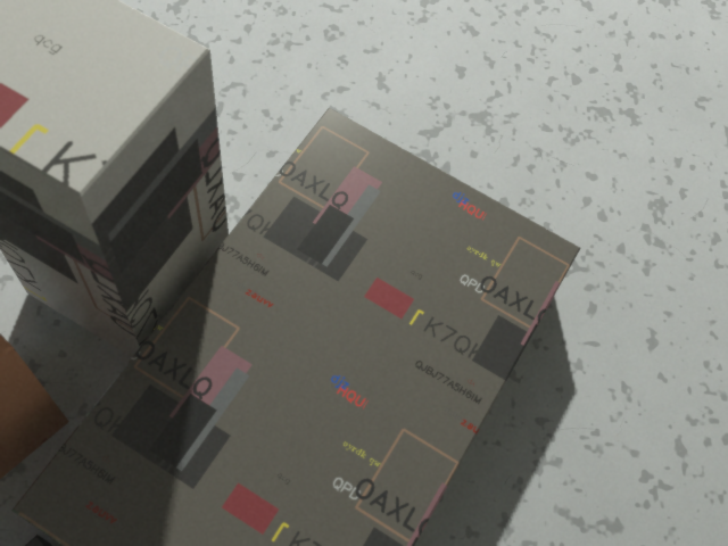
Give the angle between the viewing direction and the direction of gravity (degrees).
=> 26 degrees
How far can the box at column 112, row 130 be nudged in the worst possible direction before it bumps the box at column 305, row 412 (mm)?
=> 6 mm
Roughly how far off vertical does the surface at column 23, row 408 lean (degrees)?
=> 0 degrees
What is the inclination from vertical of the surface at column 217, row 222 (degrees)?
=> 0 degrees
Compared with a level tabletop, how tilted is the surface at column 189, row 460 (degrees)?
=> 0 degrees
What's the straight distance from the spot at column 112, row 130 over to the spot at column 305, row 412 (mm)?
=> 129 mm
